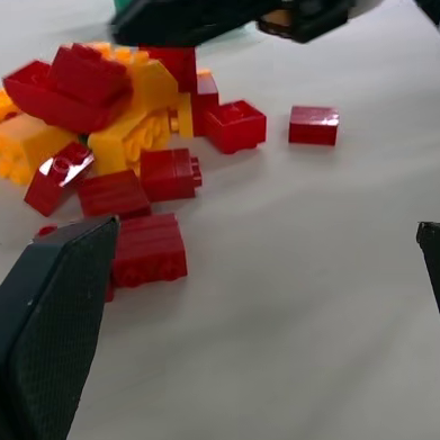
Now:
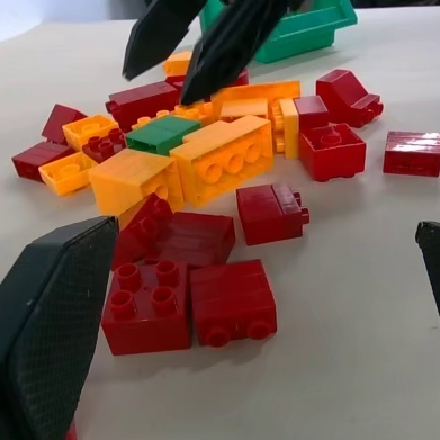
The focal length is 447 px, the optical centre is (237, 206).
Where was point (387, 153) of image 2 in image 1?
[292, 125]
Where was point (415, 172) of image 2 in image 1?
[315, 142]
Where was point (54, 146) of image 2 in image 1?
out of view
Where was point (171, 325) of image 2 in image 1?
hidden
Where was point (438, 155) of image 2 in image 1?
[334, 127]
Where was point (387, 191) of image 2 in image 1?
[288, 158]
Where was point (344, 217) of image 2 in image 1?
[249, 180]
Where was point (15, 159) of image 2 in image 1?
out of view
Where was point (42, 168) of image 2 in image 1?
out of view
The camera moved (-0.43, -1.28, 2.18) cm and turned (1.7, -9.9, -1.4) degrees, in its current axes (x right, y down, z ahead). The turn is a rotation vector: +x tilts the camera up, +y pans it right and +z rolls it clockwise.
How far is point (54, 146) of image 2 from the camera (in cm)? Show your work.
In image 1: out of view, so can't triangulate
Depth by eye ≈ 31.1 cm
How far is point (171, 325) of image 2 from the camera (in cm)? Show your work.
In image 1: hidden, so can't triangulate
Depth by eye ≈ 16.8 cm
